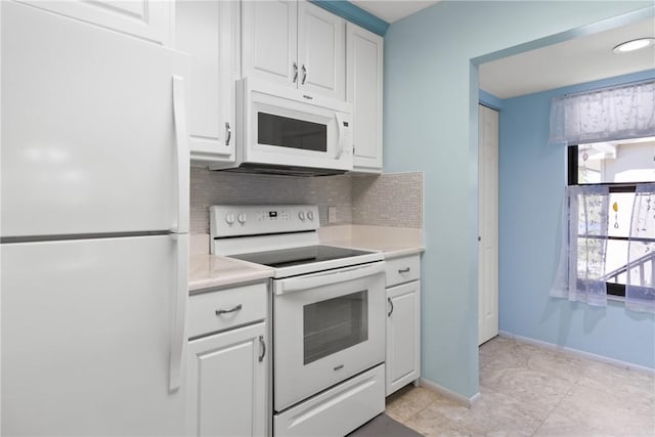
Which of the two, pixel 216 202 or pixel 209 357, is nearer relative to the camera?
pixel 209 357

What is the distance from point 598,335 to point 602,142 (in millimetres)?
1553

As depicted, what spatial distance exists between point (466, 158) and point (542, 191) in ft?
5.01

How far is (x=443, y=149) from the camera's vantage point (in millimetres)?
2299

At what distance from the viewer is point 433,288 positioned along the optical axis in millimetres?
2367

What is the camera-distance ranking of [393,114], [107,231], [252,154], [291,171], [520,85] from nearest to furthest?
1. [107,231]
2. [252,154]
3. [291,171]
4. [393,114]
5. [520,85]

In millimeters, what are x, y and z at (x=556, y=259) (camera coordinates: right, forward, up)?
(1964, 3191, -351)

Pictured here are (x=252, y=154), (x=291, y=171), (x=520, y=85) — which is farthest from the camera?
(x=520, y=85)

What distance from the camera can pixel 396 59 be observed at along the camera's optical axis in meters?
2.54

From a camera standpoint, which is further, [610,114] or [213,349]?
[610,114]

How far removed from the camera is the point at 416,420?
2061 millimetres

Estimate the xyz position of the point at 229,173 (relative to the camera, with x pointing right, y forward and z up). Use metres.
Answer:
(-0.56, 2.14, 0.26)

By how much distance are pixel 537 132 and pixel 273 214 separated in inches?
99.9

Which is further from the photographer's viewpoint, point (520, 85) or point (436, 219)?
point (520, 85)

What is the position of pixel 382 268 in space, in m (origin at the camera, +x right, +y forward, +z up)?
(0.30, 2.04, -0.28)

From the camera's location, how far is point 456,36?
2213 millimetres

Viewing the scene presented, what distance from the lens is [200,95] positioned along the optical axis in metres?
1.69

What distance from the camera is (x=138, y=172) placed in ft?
3.55

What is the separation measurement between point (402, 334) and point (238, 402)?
1.13 meters

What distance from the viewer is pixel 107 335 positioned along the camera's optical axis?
3.42 feet

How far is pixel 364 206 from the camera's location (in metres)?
2.76

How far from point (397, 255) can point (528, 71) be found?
1840 millimetres

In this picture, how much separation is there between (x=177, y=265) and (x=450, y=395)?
191 centimetres
